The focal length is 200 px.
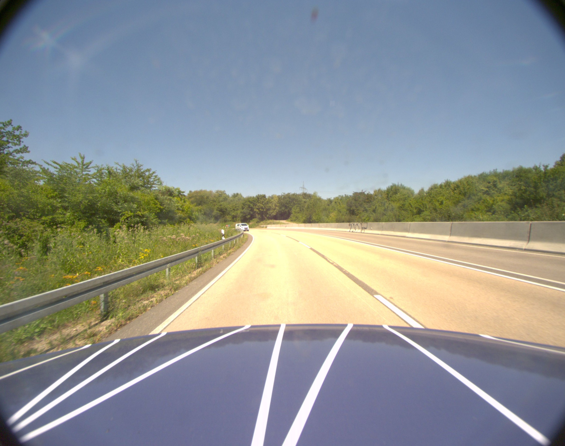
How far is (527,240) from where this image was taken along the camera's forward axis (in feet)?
26.3

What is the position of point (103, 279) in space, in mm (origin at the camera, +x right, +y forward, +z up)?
(-5219, 5748, -1582)

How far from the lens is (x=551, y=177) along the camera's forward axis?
69.8 feet

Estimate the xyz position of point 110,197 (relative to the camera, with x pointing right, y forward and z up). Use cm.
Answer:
(-1210, 1388, 196)

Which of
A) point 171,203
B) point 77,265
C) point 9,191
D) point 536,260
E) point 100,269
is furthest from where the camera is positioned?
point 171,203

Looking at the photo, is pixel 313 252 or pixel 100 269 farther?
pixel 313 252

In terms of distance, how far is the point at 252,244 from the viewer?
1611 centimetres

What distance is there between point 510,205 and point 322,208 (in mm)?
51159

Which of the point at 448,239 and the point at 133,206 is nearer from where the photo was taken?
the point at 448,239

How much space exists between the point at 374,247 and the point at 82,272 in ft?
41.4

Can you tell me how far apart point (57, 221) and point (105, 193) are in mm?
3536

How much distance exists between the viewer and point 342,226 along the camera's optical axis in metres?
27.3

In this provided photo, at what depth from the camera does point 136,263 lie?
7.50 metres

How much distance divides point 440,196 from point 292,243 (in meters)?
30.8

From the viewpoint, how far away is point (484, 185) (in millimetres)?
37700

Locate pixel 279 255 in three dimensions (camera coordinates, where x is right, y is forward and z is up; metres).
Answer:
(-0.22, 10.32, -1.56)

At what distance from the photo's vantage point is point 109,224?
546 inches

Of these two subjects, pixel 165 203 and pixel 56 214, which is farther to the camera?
pixel 165 203

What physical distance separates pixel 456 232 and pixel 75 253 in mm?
16636

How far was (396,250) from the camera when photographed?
10.1m

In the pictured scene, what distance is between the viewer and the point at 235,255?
10.9m

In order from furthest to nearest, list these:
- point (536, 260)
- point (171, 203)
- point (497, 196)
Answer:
point (497, 196), point (171, 203), point (536, 260)

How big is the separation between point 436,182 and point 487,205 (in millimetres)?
18532
